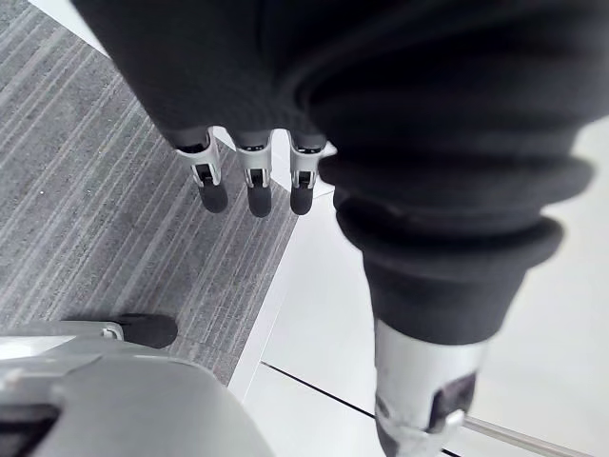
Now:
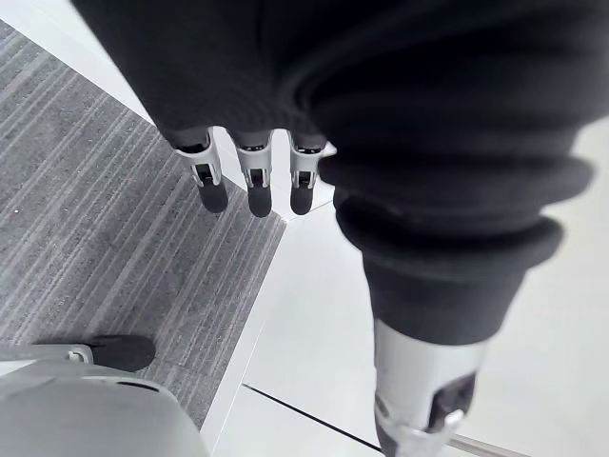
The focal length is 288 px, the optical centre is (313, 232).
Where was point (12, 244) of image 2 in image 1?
[40, 225]
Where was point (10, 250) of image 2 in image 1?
[38, 231]
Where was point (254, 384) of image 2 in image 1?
[272, 361]
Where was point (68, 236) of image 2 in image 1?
[93, 217]
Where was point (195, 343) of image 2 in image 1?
[215, 322]
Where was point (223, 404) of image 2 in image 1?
[242, 379]
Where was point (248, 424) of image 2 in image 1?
[267, 398]
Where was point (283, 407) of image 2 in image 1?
[301, 384]
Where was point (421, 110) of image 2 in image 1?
on the gripper
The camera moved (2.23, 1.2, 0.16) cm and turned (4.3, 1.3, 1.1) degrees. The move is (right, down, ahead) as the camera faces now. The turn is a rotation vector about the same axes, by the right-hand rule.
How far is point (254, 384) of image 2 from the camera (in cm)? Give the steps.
Match in image 1: (272, 361)
Lens distortion: small
Without the rotation = (272, 361) rotated by (-4.3, -1.3, -1.1) degrees = (266, 389)
Disparity in x = 266 - 254 = 12 px
Pixels from centre = 266 - 313 = -47 px
Depth = (focal length × move right - pixels from centre × move ahead) / disparity = (288 × 2.23 - (-47) × 0.16) / 12 = (642.24 - (-7.52)) / 12 = 649.76 / 12 = 54.1 cm
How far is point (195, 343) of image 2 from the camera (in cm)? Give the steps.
Match in image 1: (215, 322)
Lens distortion: small
Without the rotation = (215, 322) rotated by (-4.3, -1.3, -1.1) degrees = (207, 349)
Disparity in x = 207 - 195 = 12 px
Pixels from centre = 207 - 313 = -106 px
Depth = (focal length × move right - pixels from centre × move ahead) / disparity = (288 × 2.23 - (-106) × 0.16) / 12 = (642.24 - (-16.96)) / 12 = 659.2 / 12 = 54.9 cm
